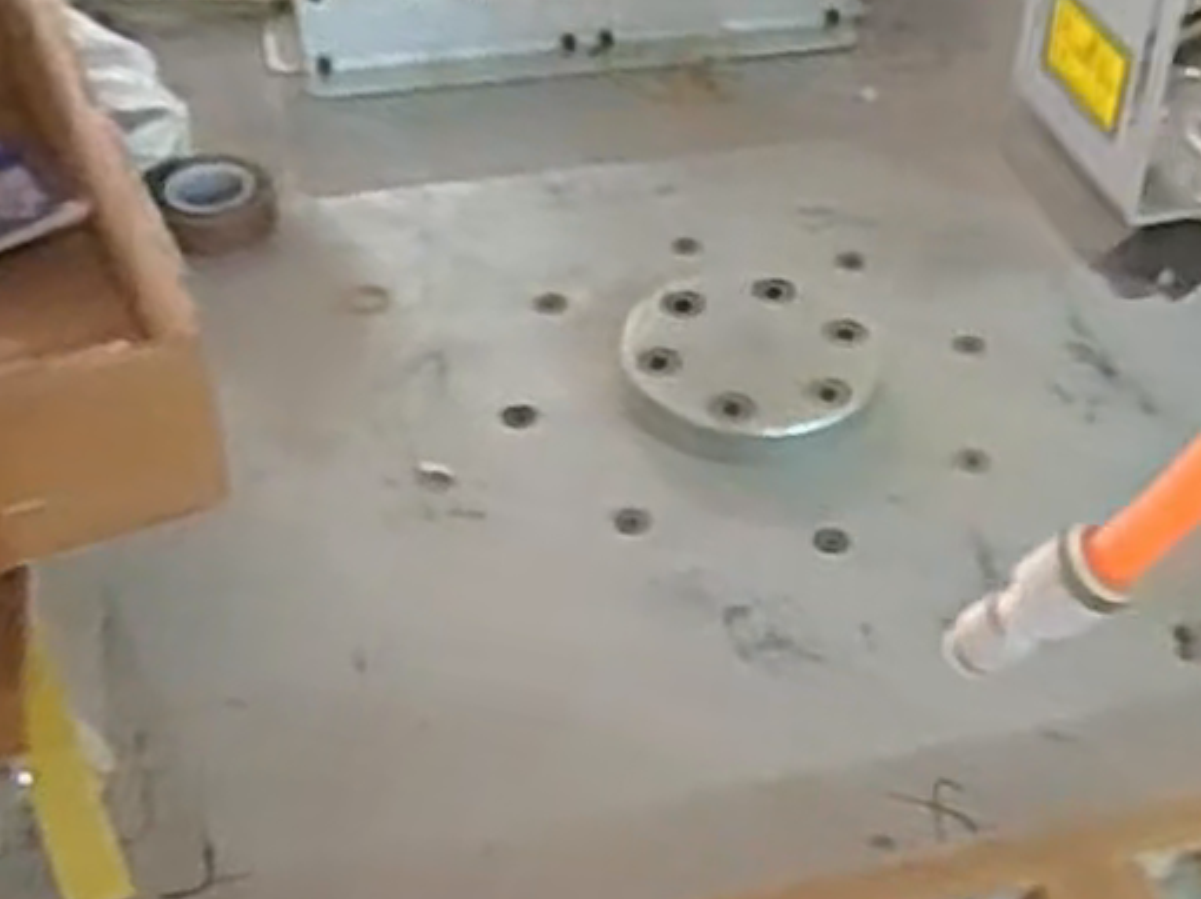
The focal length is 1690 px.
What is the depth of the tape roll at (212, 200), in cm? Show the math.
Opposite edges: (150, 194), (277, 194)
Actual size ~ 6.4 cm
Size in the image = 277 - 150 = 127 px
Distance from the camera = focal length * actual size / size in the image = 1690 * 6.4 / 127 = 85.2 cm
